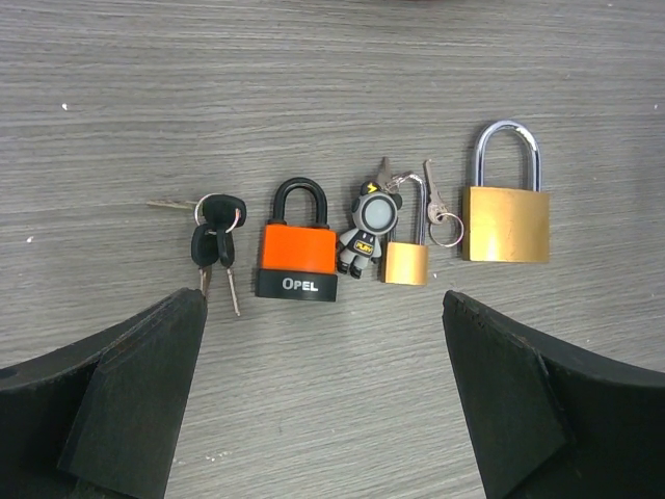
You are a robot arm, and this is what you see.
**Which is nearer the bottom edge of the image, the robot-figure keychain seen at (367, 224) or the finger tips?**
The finger tips.

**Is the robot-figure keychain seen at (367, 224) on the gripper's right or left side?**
Right.

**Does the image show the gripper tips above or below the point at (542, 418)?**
Above.

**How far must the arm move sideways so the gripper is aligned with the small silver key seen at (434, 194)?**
Right: 7.3 centimeters.

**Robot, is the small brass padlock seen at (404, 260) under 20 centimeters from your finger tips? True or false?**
True.

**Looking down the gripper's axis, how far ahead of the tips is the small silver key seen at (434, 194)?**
Around 12.3 centimeters.

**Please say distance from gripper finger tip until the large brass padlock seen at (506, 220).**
Around 17.7 centimeters.

